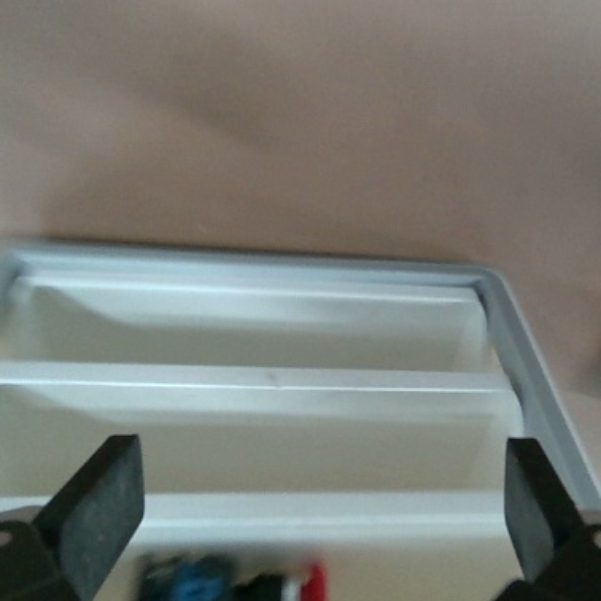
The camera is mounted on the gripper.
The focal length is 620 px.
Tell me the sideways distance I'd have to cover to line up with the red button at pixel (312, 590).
left by 1.1 centimeters
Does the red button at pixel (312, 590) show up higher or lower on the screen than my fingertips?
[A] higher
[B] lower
[B]
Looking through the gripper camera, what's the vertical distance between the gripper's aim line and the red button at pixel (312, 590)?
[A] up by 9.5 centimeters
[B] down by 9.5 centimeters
[B]
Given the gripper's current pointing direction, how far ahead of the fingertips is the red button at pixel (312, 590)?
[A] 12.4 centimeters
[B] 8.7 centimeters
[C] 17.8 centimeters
[B]
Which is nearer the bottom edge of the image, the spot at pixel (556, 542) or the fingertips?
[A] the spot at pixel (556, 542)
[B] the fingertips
[A]
